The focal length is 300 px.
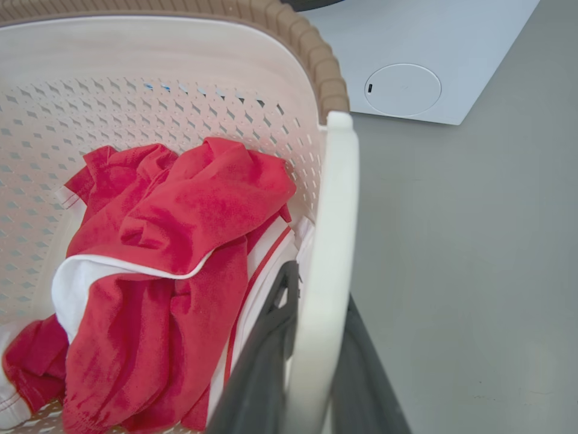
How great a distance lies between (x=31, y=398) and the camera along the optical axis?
17.0 cm

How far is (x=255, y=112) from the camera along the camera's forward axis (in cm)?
18.8

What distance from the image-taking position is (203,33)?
0.524ft

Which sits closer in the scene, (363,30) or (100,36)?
(100,36)

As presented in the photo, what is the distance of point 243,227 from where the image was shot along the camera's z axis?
0.545ft

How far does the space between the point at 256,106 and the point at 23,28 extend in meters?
0.13

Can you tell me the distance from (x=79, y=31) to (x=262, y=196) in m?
0.14

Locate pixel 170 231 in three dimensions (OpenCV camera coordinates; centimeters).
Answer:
(-6.1, 0.7, 15.6)

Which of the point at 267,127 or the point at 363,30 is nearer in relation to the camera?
the point at 267,127

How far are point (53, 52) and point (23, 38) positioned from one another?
1.5 centimetres

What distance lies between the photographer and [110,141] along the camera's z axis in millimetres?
240

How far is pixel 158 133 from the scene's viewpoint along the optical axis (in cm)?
22.4

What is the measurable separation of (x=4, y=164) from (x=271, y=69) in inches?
8.49

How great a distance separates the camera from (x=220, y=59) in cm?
17.0

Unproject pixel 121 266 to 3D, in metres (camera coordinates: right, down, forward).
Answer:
(-0.080, 0.024, 0.144)

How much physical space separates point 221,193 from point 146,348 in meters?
0.09

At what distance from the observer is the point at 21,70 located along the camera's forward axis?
0.20 metres

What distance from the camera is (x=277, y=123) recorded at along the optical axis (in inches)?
7.21

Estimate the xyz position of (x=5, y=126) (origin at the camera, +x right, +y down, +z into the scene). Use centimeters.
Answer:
(-20.0, -6.4, 21.6)

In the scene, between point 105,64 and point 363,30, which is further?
point 363,30

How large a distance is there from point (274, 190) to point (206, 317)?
0.08 metres
